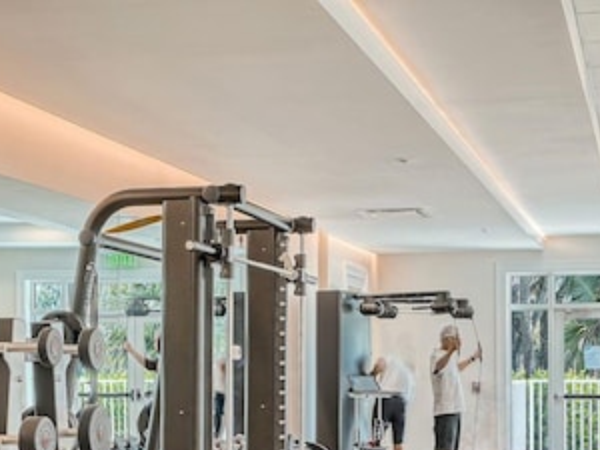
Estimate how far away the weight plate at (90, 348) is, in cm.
338.9
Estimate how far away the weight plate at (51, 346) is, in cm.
316.8
